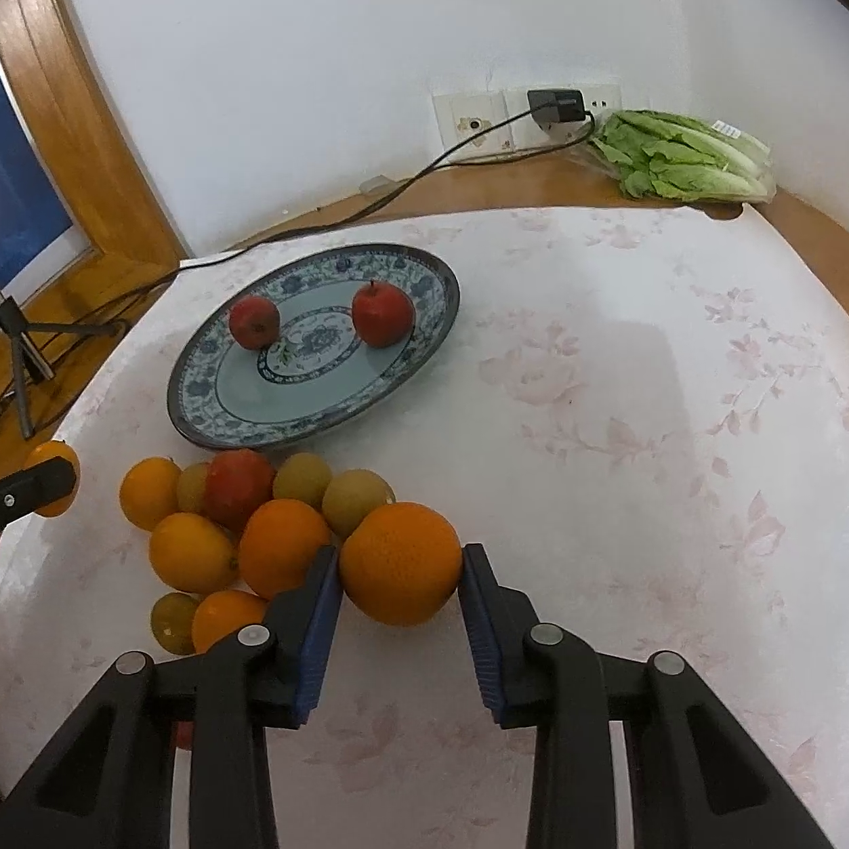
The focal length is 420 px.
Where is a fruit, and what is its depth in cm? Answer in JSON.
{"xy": [400, 567], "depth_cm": 10.2}
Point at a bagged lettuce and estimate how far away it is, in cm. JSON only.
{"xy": [678, 157], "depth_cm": 25.1}
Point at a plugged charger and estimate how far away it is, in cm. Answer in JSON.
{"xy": [554, 105], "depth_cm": 31.3}
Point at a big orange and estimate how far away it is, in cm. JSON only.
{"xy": [283, 536], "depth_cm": 12.4}
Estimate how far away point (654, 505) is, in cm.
13.0
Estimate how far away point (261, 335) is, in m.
0.226
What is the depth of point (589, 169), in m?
0.315
